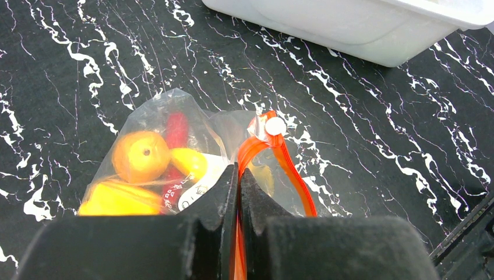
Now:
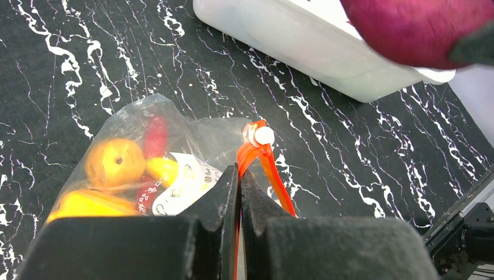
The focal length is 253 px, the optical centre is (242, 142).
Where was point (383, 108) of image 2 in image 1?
[415, 71]
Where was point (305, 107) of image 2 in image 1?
[326, 80]
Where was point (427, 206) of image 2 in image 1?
[479, 171]
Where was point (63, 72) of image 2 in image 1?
[86, 75]
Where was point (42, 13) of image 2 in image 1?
[62, 24]
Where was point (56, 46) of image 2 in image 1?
[77, 52]
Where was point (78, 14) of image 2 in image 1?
[93, 20]
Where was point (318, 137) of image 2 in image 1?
[344, 109]
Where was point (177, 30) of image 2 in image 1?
[186, 20]
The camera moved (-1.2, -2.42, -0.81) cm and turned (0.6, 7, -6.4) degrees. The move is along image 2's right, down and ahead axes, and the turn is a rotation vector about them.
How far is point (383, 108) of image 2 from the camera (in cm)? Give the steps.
Same point in image 1: (415, 71)
Lens distortion: small
Corrected for the turn = (415, 71) rotated by (-0.6, -7, 6.4) degrees = (379, 95)
Parallax in y = 95 - 108 = -13 px
Pixels from centre = 95 - 142 = -47 px
Depth = (focal length · move down - pixels from centre · move ahead) / parallax = (253 · (-2.42) - (-47) · (-0.81)) / (-13) = (-612.26 - 38.07) / (-13) = -650.33 / (-13) = 50.0 cm
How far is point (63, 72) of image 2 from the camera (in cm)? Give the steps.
Same point in image 1: (86, 75)
Lens distortion: small
Corrected for the turn = (86, 75) rotated by (-0.6, -7, 6.4) degrees = (50, 52)
Parallax in y = 52 - 72 = -20 px
Pixels from centre = 52 - 142 = -90 px
Depth = (focal length · move down - pixels from centre · move ahead) / parallax = (253 · (-2.42) - (-90) · (-0.81)) / (-20) = (-612.26 - 72.9) / (-20) = -685.16 / (-20) = 34.3 cm
